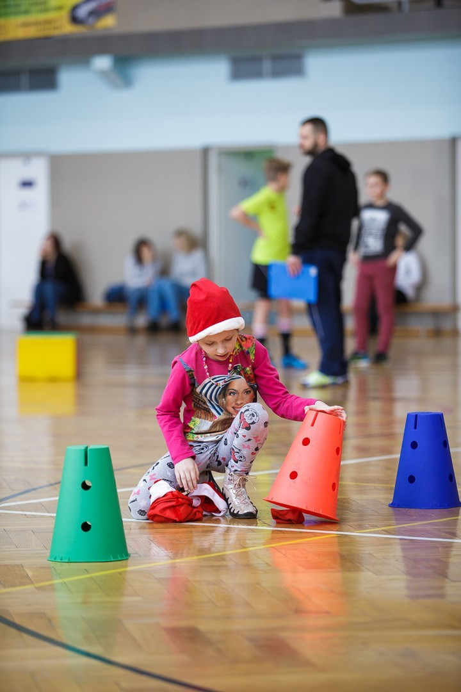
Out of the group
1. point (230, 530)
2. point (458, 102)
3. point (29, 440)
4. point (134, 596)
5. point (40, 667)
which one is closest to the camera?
point (40, 667)

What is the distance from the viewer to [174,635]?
3.32 metres

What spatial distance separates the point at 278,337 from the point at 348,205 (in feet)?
33.9

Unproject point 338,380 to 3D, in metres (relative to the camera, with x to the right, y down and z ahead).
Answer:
(0.67, 0.22, 11.15)

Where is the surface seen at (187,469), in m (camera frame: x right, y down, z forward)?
(-0.12, 0.34, 4.94)

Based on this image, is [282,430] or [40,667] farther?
[282,430]

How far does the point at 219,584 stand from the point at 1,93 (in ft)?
68.8

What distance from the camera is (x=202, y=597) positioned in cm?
376

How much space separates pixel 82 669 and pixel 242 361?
2325 mm

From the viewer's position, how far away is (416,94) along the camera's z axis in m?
21.4

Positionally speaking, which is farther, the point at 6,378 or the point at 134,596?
the point at 6,378

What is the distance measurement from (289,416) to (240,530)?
614mm

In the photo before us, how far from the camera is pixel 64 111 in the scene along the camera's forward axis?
2391cm

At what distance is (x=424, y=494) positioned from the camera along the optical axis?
17.5 ft

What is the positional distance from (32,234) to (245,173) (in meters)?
3.08

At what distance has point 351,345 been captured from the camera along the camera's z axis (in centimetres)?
1808

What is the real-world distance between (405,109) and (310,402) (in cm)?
1662

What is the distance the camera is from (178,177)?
2326 cm

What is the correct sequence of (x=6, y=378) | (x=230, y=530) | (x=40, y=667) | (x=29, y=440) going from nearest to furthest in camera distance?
(x=40, y=667)
(x=230, y=530)
(x=29, y=440)
(x=6, y=378)

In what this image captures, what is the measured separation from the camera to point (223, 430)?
5326 millimetres

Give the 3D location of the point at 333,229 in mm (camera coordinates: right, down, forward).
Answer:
(635, -718, 10991)

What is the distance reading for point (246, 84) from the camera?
22.5m

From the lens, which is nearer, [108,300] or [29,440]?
[29,440]
